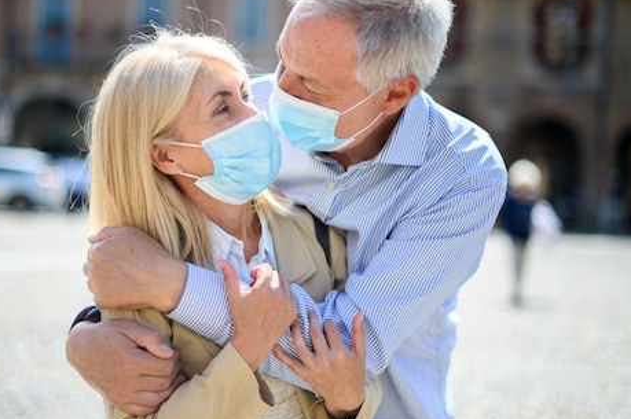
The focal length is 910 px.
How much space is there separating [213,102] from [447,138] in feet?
2.19

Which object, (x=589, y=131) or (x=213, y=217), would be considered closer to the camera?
(x=213, y=217)

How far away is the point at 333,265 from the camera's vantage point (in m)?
2.35

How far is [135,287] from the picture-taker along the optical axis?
6.36 ft

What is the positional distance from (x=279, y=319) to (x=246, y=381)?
0.15m

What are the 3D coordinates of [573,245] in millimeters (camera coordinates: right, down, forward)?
(6632, 918, 23685)

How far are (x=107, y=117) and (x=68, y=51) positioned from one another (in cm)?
3255

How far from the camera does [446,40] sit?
2.52 metres

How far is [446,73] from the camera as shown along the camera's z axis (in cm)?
3208

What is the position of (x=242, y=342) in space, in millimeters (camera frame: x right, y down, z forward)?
(-156, 286, 1950)

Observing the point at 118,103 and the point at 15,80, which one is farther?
the point at 15,80

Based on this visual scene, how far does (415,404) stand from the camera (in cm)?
236

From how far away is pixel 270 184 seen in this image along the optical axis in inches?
91.8

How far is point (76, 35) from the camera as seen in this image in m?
32.8

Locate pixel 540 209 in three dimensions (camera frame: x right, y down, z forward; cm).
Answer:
(349, 0, 1425)

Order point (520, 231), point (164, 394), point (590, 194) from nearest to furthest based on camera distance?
1. point (164, 394)
2. point (520, 231)
3. point (590, 194)

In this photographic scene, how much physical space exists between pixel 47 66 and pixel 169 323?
106ft

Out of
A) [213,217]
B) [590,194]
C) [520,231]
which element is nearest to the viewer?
[213,217]

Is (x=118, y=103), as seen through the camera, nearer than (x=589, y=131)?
Yes

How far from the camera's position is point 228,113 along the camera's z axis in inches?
86.2

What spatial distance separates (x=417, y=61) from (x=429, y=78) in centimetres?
8

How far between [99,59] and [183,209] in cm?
3203

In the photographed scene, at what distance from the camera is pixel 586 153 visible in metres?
32.3
